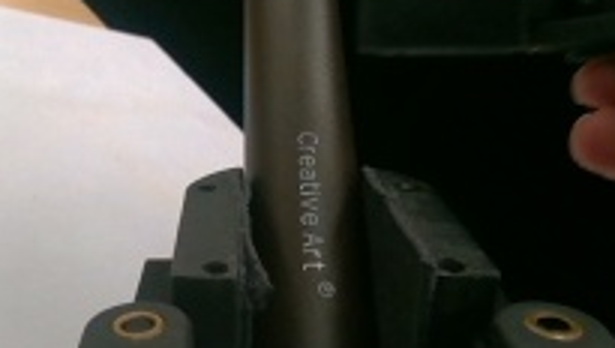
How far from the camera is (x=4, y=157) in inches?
10.21

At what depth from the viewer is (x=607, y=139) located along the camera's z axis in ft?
0.55

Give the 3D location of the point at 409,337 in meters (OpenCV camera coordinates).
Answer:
(0.012, 0.019, 0.077)

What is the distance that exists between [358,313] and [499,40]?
10.0 cm

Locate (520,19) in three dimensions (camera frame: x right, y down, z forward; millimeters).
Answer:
(50, -36, 163)

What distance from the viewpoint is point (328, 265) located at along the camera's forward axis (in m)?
0.09

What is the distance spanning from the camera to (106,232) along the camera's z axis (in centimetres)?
26.4

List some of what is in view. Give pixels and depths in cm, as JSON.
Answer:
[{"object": "comb", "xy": [301, 97], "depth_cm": 9.9}]

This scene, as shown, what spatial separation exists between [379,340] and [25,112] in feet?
0.85

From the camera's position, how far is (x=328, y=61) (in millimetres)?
105

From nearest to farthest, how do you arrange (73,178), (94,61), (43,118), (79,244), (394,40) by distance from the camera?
(394,40) → (79,244) → (73,178) → (43,118) → (94,61)

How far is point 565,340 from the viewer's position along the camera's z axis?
0.07 metres

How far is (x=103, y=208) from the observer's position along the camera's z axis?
0.28 metres

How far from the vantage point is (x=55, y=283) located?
0.22 m

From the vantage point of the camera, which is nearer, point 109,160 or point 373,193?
point 373,193

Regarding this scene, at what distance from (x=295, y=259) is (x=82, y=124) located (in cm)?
26.1

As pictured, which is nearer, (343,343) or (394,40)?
(343,343)

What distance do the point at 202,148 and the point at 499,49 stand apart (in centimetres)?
24.6
